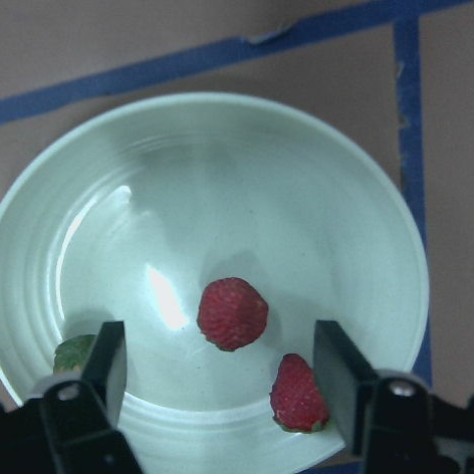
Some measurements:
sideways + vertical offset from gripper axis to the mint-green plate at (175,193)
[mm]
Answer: left: 18, up: 45
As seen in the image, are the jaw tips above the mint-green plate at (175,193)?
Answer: no
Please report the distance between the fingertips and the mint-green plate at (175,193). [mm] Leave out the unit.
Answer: 73
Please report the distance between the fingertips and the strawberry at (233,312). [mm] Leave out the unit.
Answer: 55
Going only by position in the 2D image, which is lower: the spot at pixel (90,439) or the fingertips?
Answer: the spot at pixel (90,439)
